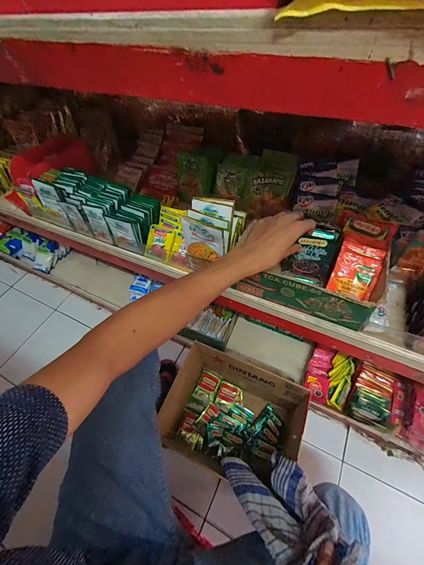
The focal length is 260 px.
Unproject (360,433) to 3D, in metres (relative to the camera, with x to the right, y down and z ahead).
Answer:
(0.450, 0.458, 0.783)

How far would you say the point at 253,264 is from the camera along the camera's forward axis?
1.310 feet

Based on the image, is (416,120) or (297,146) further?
(297,146)

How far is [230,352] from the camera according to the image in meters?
0.90

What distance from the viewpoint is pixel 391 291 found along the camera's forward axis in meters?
0.48

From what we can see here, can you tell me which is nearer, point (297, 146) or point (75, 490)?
point (75, 490)

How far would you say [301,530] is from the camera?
43.8 centimetres

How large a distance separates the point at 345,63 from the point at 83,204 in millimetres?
556

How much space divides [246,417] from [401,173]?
2.586ft

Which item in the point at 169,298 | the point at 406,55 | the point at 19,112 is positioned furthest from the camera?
the point at 19,112

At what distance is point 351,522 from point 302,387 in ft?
0.81

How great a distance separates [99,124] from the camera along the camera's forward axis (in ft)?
2.71

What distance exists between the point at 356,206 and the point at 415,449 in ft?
2.12

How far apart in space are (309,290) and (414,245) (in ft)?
0.87

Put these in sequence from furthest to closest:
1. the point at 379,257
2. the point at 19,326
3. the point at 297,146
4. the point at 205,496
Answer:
the point at 19,326, the point at 205,496, the point at 297,146, the point at 379,257

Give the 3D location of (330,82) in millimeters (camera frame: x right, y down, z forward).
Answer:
(95, -160, 206)

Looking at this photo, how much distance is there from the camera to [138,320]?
331 millimetres

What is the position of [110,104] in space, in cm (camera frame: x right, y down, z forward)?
(-31.6, -55.8, 81.0)

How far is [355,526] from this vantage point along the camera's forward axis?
47.8 cm

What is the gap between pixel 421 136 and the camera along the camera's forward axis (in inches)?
21.43

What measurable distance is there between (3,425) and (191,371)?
527 millimetres

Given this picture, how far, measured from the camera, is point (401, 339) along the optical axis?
17.22 inches

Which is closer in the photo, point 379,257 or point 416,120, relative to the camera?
point 416,120
